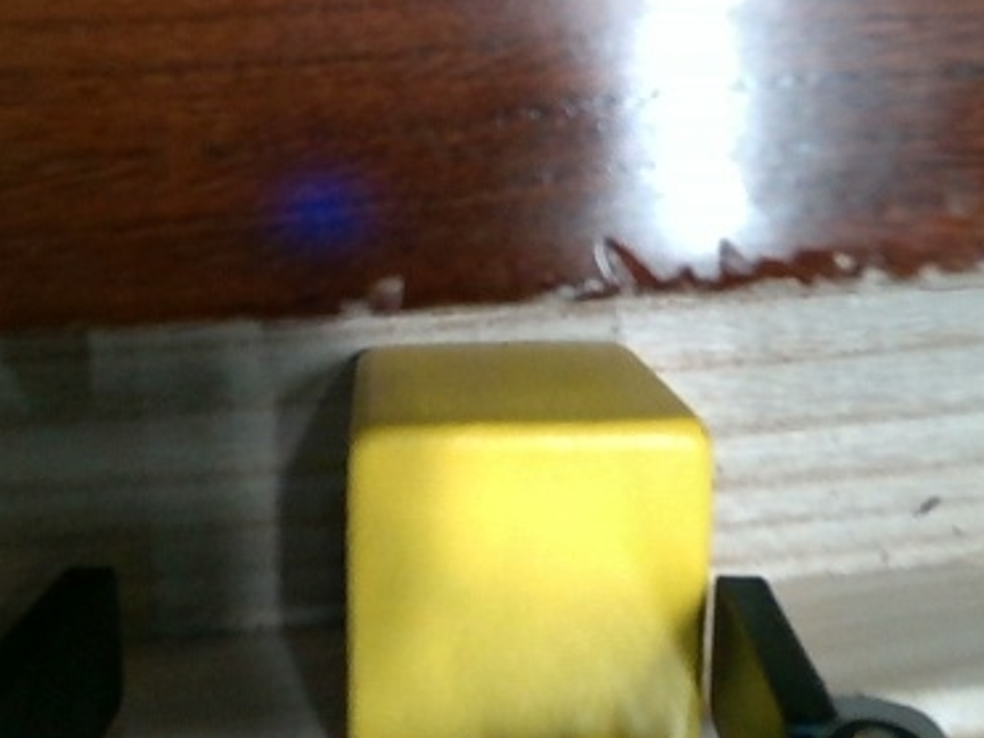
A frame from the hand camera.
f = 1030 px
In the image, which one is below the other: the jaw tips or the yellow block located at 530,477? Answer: In the image, the jaw tips are below the yellow block located at 530,477.
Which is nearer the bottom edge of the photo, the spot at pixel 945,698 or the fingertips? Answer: The spot at pixel 945,698 is closer to the bottom edge than the fingertips.
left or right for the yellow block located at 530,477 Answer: Looks like right.
